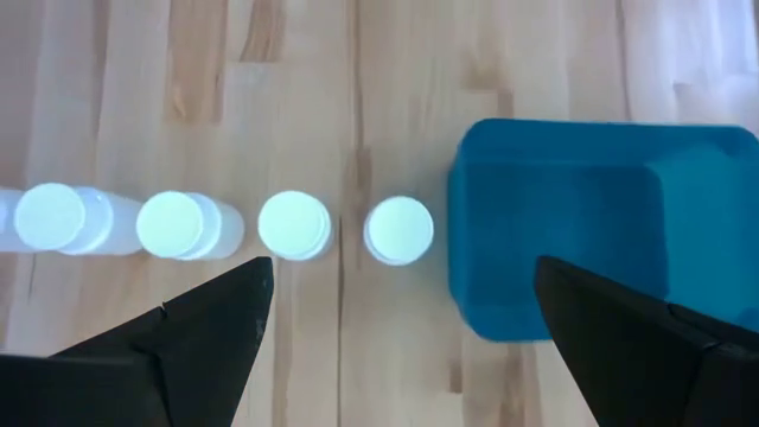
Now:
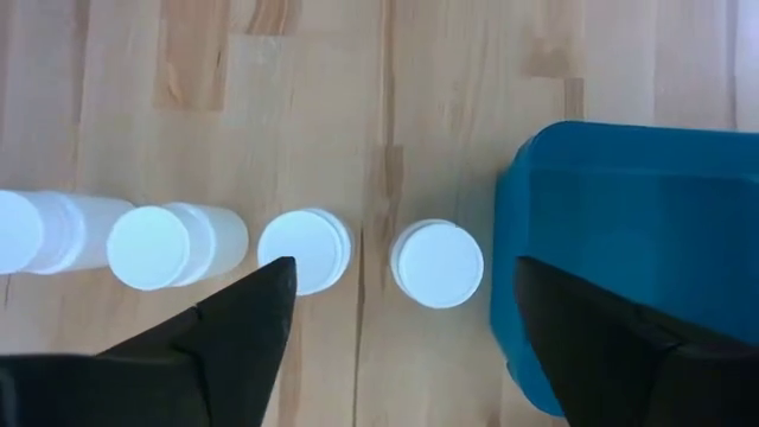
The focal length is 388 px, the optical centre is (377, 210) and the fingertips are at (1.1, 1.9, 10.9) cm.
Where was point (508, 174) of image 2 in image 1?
[453, 167]
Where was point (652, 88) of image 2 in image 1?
[566, 96]
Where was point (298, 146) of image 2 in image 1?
[284, 150]
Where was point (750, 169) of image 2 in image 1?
[642, 153]
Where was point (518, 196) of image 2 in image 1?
[459, 183]
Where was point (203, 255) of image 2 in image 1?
[212, 232]
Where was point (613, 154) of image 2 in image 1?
[534, 147]
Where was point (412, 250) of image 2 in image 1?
[379, 220]
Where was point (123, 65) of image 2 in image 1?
[136, 89]
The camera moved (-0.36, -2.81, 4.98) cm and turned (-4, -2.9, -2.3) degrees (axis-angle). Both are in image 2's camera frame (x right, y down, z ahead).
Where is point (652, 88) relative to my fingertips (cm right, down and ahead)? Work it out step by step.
Match in image 1: (566, 96)
Lens distortion: small
Corrected for the turn = (566, 96) rotated by (4, 2.9, 2.3) degrees = (601, 71)
Disparity in x = 601 - 652 = -51 px
Pixels from centre = 601 - 377 = 224 px
Depth = (focal length * move right - pixels from centre * move ahead) / disparity = (388 * (-0.36) - 224 * 4.98) / (-51) = (-139.68 - 1115.52) / (-51) = -1255.2 / (-51) = 24.6 cm
Right of the camera: about 17.7 cm
Down from the camera: about -7.9 cm
Offset = (right, down, depth) - fingertips = (17.7, -7.9, 24.6) - (1.1, 1.9, 10.9) = (16.6, -9.8, 13.7) cm
Between the fingers? no
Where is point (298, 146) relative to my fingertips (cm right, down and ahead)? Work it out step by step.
Match in image 1: (284, 150)
Lens distortion: small
Corrected for the turn = (284, 150) rotated by (4, 2.9, 2.3) degrees = (306, 119)
Disparity in y = 119 - 146 = -27 px
Pixels from centre = 119 - 210 = -91 px
Depth = (focal length * move down - pixels from centre * move ahead) / disparity = (388 * (-2.81) - (-91) * 4.98) / (-27) = (-1090.28 - (-453.18)) / (-27) = -637.1 / (-27) = 23.6 cm
Right of the camera = (x - centre x) * depth / focal length = (298 - 377) * 23.6 / 388 = -4.8 cm
Down from the camera = (y - centre y) * depth / focal length = (146 - 210) * 23.6 / 388 = -3.9 cm
Offset = (right, down, depth) - fingertips = (-4.8, -3.9, 23.6) - (1.1, 1.9, 10.9) = (-5.9, -5.8, 12.7) cm
Between the fingers? no
